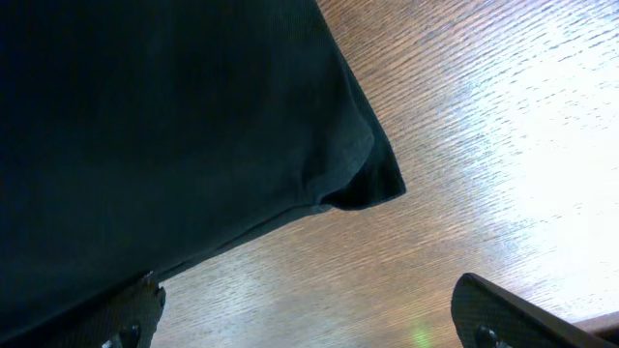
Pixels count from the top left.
Vertical direction from the gripper's centerline to the black T-shirt located at <191, 133> in wrist view: up
the black T-shirt located at <191, 133> lateral position vs fingertips: left 6.0 centimeters
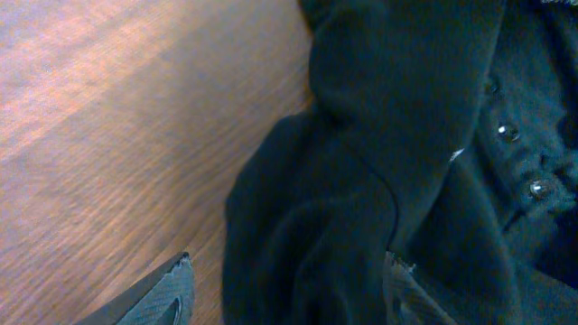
the small round button located at <508, 132> lateral position vs fingertips: right 14.1 centimeters
